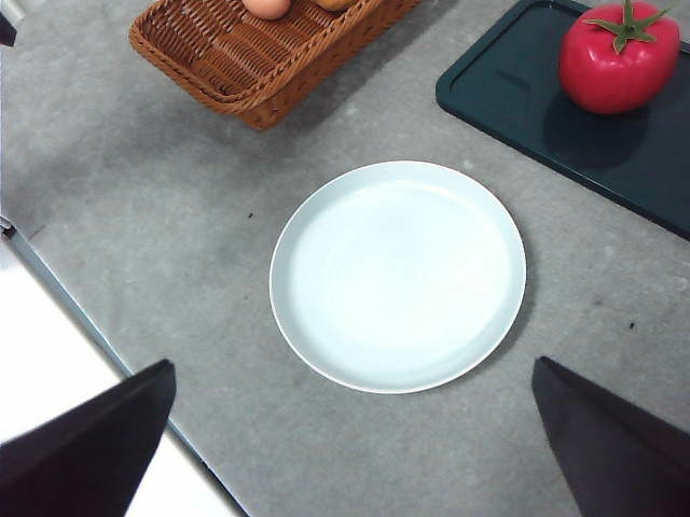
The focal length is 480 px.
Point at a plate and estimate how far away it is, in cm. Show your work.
Position in the image: (398, 275)
Edge pixels: (270, 277), (525, 277)
Apparent size = 525 - 270 = 255 px
True size ~ 18.4 cm
Distance = focal length * true size / apparent size = 480 * 18.4 / 255 = 34.6 cm
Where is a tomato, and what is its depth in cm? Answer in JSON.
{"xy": [617, 59], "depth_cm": 34.1}
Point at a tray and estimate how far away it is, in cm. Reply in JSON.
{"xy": [518, 97], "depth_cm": 41.6}
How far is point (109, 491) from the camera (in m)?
0.096
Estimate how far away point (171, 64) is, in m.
0.433
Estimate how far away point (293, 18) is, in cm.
51.1
